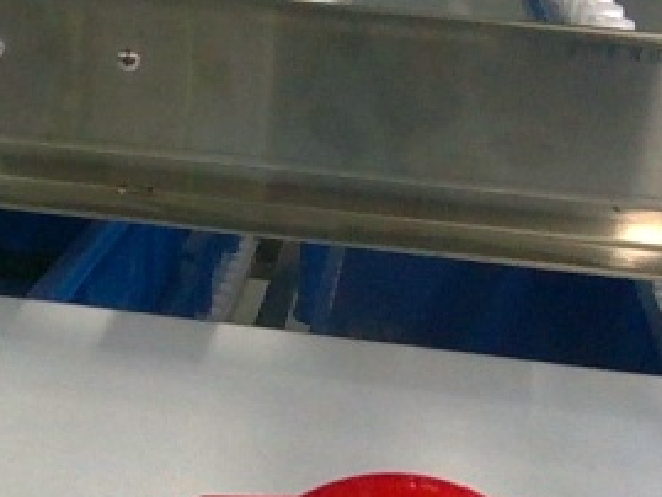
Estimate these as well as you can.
What's the range from the camera to the spot at pixel (545, 488)? 431 mm
So how far away from us is the spot at pixel (153, 109) in this picture? 410 mm
Depth of the spot at pixel (569, 264) from the viewer? 422 mm
Distance of the spot at pixel (143, 348) from the lens? 489 mm
Tell me how far into the scene the spot at pixel (242, 355) sits, measured from the camera. 489 mm
